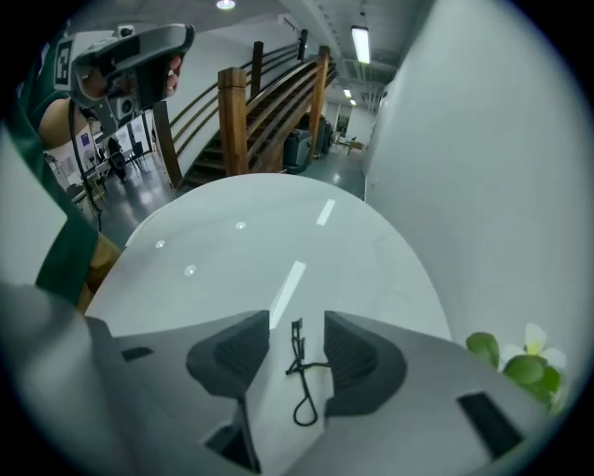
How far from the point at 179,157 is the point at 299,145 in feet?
6.16

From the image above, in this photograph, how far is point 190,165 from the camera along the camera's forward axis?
181.9 cm

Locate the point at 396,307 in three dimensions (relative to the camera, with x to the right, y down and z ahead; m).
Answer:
(0.141, 0.097, 0.163)

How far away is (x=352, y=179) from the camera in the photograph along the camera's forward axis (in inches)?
104.94

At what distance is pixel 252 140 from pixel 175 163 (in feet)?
4.38

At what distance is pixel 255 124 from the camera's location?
1.14m

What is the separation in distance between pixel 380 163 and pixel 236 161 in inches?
62.19

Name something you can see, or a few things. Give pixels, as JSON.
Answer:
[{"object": "thin black looped cord", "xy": [301, 373]}]

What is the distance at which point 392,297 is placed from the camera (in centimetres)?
17.3

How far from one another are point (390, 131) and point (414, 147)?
1.08 m

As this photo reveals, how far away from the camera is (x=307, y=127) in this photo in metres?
2.39

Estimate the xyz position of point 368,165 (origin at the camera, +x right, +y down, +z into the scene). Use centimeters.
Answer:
(143.2, -147.1, 249.0)

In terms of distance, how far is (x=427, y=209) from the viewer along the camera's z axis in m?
0.35

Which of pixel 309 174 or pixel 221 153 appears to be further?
pixel 309 174

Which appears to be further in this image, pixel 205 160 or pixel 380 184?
pixel 205 160

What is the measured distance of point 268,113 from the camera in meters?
1.19

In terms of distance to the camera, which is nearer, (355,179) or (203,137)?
(203,137)

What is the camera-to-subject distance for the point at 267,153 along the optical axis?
167.0cm
